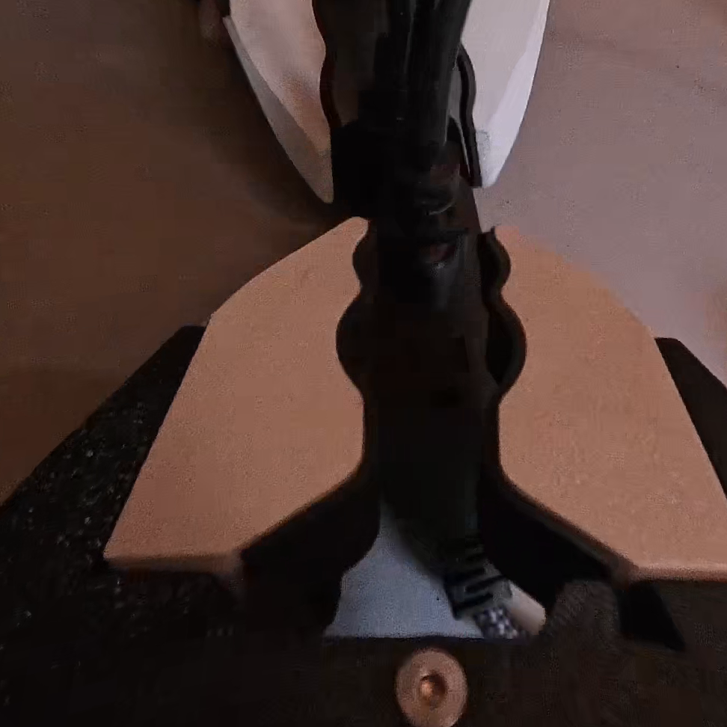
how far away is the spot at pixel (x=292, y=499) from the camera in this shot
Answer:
2.9 inches
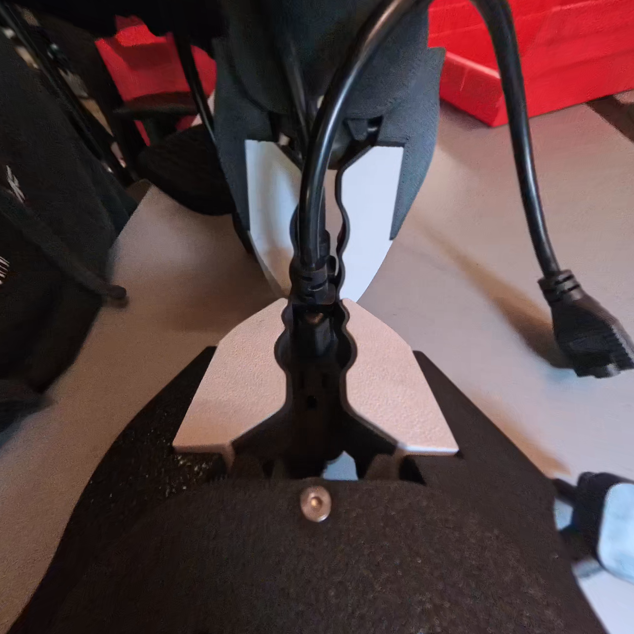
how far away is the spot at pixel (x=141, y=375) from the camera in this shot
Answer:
7.1 inches
